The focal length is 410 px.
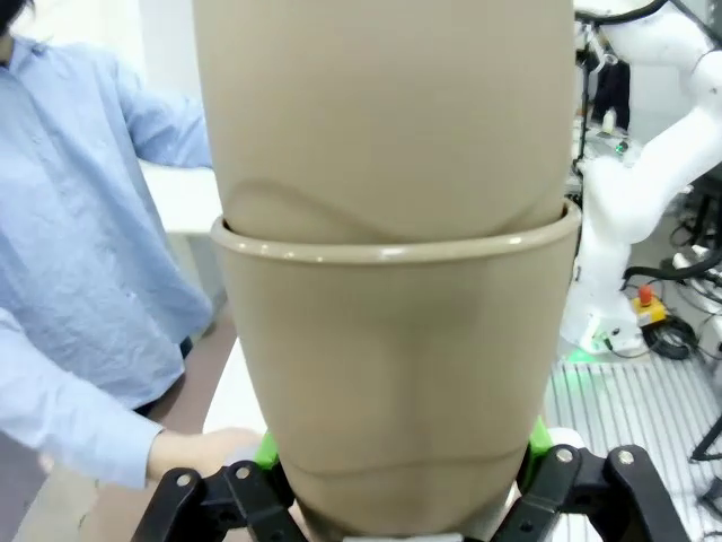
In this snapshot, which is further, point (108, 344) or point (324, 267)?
point (108, 344)

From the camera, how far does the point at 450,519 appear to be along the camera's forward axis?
89 millimetres

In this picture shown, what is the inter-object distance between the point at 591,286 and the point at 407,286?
0.848 metres

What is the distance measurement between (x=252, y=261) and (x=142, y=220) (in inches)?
24.13

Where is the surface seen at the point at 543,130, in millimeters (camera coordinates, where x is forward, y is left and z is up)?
(60, -30, 24)

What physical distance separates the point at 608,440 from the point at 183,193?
1.524 meters

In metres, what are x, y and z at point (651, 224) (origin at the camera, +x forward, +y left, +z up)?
(0.585, -0.506, 0.093)

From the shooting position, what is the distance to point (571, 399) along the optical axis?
719 millimetres

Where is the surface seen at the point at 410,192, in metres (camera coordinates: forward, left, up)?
(0.061, -0.007, 0.013)

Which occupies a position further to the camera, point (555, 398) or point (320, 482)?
point (555, 398)

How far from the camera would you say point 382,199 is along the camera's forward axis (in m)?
0.061

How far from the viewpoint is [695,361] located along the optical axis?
74.3 centimetres

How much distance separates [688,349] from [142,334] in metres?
1.159

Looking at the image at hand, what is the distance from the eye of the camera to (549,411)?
0.703 meters

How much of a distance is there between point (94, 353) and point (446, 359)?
22.85 inches

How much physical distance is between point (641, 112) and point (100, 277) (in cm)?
374.4

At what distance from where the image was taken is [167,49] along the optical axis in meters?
1.687

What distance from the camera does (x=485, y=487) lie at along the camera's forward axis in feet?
0.290

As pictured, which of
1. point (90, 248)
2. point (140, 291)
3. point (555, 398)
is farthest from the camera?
point (555, 398)

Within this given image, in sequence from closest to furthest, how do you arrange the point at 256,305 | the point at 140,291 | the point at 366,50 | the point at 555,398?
the point at 366,50 < the point at 256,305 < the point at 140,291 < the point at 555,398

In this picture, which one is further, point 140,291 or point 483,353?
point 140,291

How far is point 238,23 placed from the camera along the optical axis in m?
0.053

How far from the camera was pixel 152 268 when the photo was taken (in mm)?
622
